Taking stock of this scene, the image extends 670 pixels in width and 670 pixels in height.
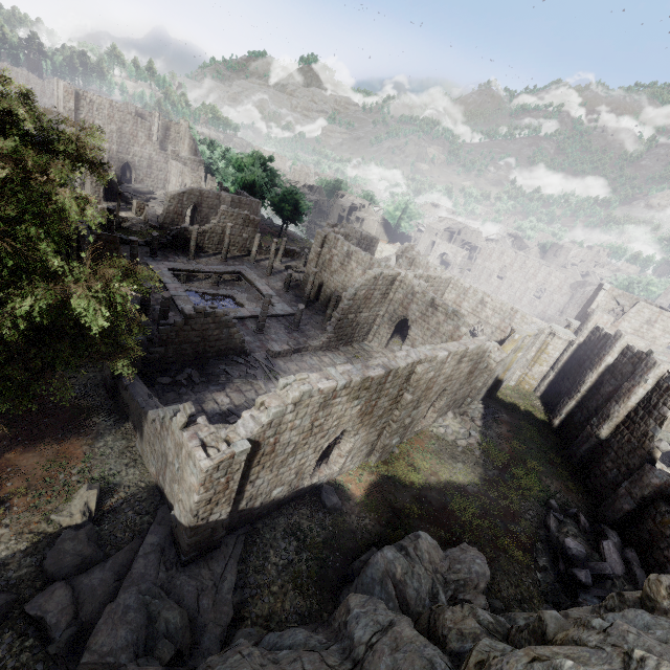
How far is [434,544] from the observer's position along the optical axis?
12.5m

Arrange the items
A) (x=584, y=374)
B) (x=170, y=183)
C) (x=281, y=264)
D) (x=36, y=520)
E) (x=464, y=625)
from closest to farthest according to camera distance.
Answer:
(x=464, y=625) → (x=36, y=520) → (x=584, y=374) → (x=281, y=264) → (x=170, y=183)

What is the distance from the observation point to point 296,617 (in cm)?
1088

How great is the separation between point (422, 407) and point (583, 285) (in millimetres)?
65998

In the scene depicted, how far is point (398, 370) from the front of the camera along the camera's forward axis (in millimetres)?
13766

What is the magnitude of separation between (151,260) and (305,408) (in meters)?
26.9

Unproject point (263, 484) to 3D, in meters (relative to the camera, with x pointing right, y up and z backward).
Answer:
(-2.52, -5.25, -11.79)

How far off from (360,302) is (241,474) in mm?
17977

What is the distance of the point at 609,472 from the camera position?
766 inches

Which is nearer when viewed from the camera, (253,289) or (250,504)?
(250,504)

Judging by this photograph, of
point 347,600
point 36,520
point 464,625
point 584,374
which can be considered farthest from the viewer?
point 584,374

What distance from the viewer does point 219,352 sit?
66.0 ft

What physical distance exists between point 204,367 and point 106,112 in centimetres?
5245

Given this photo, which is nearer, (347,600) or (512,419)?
(347,600)

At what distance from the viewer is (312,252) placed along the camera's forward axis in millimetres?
34438

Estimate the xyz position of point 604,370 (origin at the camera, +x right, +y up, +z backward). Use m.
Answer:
(18.92, -2.46, -23.52)

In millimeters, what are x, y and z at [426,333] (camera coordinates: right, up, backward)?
(7165, 123, -26203)

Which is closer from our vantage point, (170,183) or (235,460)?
(235,460)

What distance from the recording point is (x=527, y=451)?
22266 millimetres

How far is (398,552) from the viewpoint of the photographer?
12.0 m

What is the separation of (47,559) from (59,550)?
32 cm

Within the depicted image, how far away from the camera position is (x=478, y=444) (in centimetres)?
2153

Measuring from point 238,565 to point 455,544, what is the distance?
9.27 m
